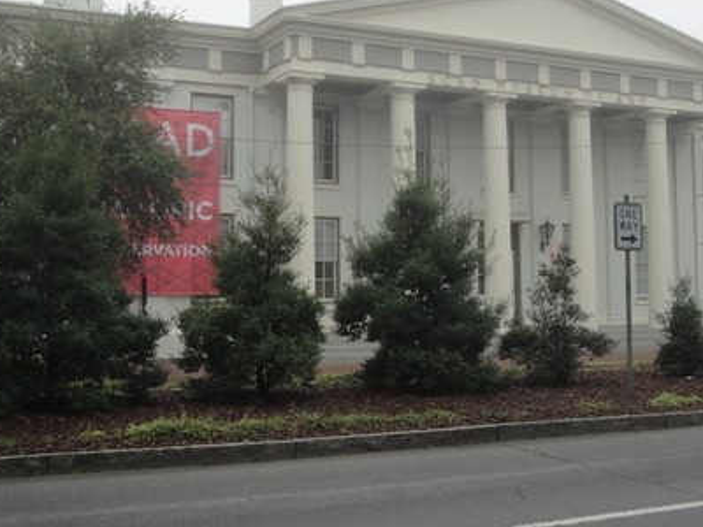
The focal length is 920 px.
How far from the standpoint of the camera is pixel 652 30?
1254 inches

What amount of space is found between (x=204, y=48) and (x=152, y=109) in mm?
7255

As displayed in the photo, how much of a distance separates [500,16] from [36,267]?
70.2ft

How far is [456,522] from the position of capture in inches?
274

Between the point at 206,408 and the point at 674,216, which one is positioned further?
the point at 674,216

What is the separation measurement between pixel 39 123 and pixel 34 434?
8657 mm

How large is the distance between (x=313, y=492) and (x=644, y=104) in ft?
87.8

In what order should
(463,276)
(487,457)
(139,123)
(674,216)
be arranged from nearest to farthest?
1. (487,457)
2. (463,276)
3. (139,123)
4. (674,216)

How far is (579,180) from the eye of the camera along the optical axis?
30130 millimetres

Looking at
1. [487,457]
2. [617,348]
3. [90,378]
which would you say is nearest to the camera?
[487,457]

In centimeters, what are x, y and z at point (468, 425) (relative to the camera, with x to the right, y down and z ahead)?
(141, 196, 1116)

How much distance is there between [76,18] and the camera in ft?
73.1

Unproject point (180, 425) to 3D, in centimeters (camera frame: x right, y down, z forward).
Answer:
(-189, 179, 1025)

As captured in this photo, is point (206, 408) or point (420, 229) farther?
point (420, 229)

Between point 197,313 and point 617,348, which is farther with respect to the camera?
point 617,348

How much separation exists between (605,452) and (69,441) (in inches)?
227

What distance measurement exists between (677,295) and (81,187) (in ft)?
33.9

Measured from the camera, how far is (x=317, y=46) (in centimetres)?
2658

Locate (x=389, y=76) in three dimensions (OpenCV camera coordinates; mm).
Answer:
(1130, -5601, 27348)

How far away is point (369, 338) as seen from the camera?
13877 mm

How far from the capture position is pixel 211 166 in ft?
83.4

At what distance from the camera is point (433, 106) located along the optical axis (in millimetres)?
31080

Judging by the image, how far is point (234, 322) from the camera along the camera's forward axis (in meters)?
12.4
